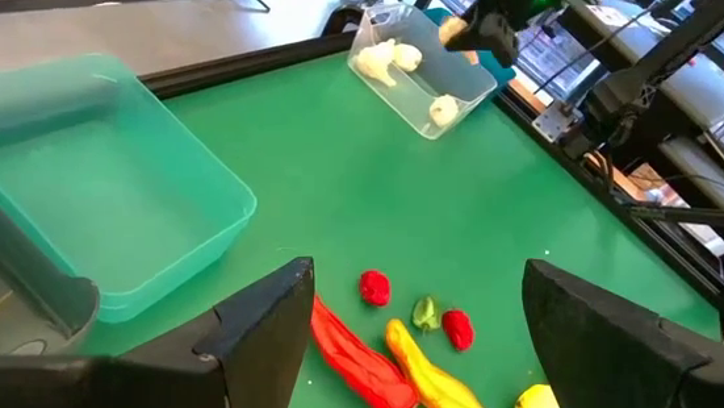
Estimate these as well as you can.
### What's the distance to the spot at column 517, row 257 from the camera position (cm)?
About 53.5 centimeters from the camera.

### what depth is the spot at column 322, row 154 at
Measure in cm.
The camera is 48.7 centimeters from the spot at column 322, row 154.

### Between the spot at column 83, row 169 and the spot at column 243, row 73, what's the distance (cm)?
Approximately 21.6 centimeters.

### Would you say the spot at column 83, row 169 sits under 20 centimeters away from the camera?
No

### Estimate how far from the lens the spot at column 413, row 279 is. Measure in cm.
It's 43.7 centimeters away.

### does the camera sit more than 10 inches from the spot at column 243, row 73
Yes

